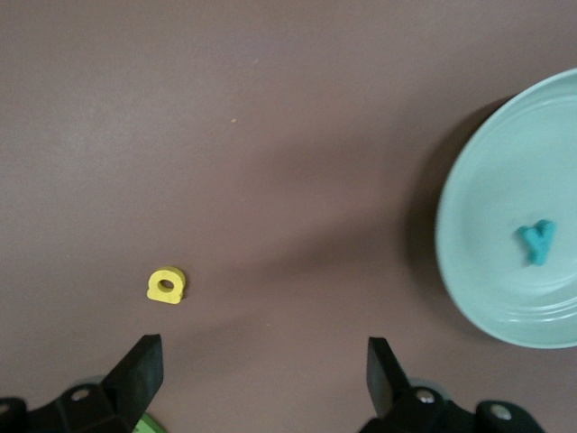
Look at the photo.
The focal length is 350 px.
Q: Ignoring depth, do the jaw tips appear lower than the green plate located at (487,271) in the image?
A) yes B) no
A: A
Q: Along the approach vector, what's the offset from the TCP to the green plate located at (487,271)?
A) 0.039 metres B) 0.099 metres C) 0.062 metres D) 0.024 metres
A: B
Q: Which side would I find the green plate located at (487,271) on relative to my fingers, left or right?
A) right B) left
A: A
